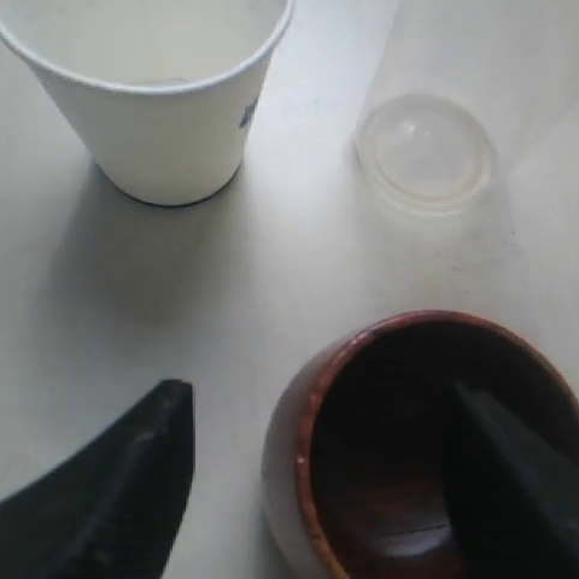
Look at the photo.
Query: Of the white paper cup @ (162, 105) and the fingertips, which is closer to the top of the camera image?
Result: The white paper cup @ (162, 105) is closer to the top edge than the fingertips.
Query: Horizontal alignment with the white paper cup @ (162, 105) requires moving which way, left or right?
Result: For the white paper cup @ (162, 105), it's left.
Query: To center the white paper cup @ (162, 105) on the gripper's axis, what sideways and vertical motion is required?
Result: Move the gripper 39 mm to the left and 57 mm up.
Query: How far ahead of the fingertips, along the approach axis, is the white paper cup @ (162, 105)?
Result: Still 52 mm.
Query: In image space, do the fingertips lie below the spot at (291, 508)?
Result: No.
